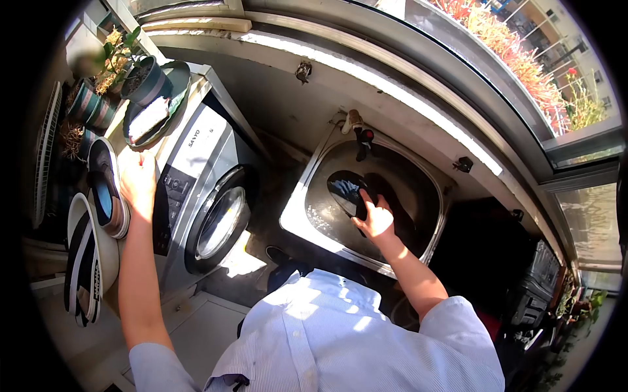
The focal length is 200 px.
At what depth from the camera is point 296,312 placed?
0.928 feet

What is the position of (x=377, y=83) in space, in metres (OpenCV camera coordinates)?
(0.081, -0.185, 0.273)

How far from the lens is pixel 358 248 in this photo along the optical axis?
2.130ft

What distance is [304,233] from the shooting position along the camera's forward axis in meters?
0.561

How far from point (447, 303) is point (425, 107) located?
1.156 feet

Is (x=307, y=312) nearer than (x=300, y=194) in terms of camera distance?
Yes

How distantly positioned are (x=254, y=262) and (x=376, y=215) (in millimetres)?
1014

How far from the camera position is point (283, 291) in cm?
34.5

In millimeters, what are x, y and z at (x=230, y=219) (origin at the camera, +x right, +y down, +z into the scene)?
(-435, 86, 837)

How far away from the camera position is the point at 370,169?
70.9cm

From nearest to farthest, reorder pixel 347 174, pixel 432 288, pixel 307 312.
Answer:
pixel 307 312 → pixel 432 288 → pixel 347 174

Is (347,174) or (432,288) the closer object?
(432,288)

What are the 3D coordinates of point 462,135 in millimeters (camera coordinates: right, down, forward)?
(241, -115, 283)

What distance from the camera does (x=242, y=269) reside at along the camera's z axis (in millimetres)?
1232

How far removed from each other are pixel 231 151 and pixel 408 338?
613 mm

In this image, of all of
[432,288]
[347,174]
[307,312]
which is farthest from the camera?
[347,174]

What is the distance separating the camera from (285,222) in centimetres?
55.9

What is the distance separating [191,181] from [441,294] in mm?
628

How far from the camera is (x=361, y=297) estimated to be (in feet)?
1.387

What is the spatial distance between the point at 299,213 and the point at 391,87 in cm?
40.4

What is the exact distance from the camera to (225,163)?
538 mm

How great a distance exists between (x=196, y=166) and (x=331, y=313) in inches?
17.06
